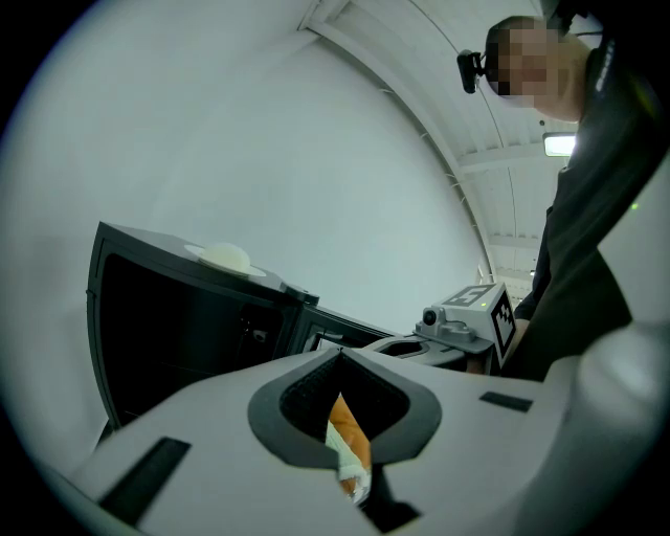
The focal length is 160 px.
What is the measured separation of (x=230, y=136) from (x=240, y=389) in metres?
0.898

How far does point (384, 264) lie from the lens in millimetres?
1053

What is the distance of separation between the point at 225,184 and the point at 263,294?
0.620 meters

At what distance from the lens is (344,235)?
0.869 metres

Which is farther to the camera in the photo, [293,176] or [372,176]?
[372,176]

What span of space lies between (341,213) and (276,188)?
0.361 meters

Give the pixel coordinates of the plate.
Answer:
(257, 272)

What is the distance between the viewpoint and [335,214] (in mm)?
824

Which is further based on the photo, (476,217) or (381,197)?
(476,217)

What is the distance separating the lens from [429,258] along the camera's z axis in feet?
4.424

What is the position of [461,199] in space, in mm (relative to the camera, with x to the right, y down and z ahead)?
(1622, -914, 1643)

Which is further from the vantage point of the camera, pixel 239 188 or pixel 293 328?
pixel 239 188

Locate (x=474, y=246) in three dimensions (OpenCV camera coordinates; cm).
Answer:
(218.3, -36.3, 201.4)

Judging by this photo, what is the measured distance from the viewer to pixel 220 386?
4.9 cm

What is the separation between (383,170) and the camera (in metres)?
0.959

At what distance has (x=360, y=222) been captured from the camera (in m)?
0.914

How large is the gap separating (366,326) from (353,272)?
707 mm

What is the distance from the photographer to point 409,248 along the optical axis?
1.176 m
